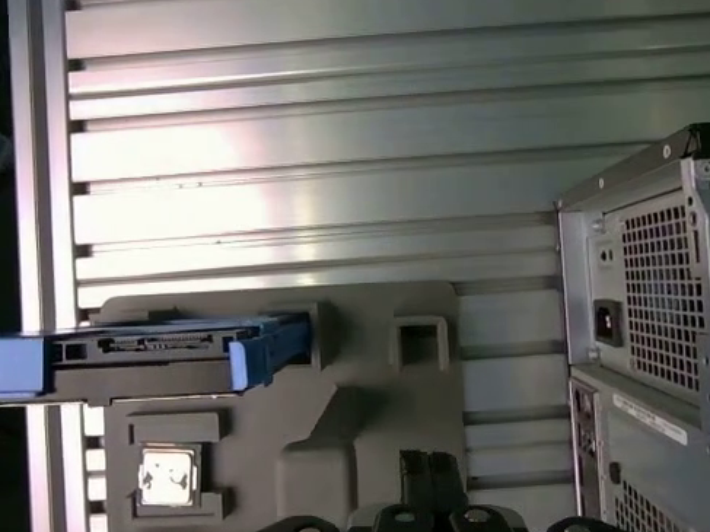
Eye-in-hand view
Prompt: Please tell me the depth of the spot at (x=556, y=98) as seen from the camera. Use m. Use a full sentence.
Response: The distance between the lens and the spot at (x=556, y=98) is 0.351 m.

Prompt: How far is the spot at (x=248, y=72) from the spot at (x=538, y=190), in m? Use a full sentence.
Response: The estimated distance from the spot at (x=538, y=190) to the spot at (x=248, y=72) is 0.197 m.

Prompt: Depth of the spot at (x=538, y=190) from the viewer, in m? Use a full sentence.
Response: The distance between the lens and the spot at (x=538, y=190) is 0.350 m.

Prompt: whats closer to the camera the spot at (x=557, y=327) or the spot at (x=61, y=375)
Use a full sentence.
Response: Depth-wise, of the spot at (x=557, y=327) and the spot at (x=61, y=375), the nearer is the spot at (x=61, y=375).

Prompt: Distance of the spot at (x=248, y=72) from the lens, in m? Use a full sentence.
Response: The camera sees the spot at (x=248, y=72) at a depth of 0.367 m.

